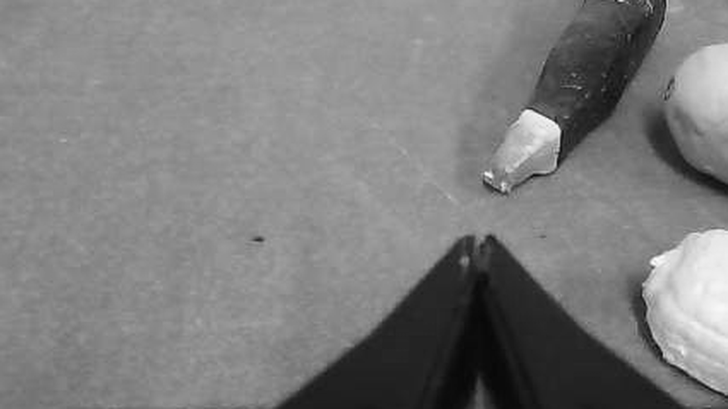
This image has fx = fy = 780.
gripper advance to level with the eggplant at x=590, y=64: 19.1 centimetres.
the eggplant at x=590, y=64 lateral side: Right.
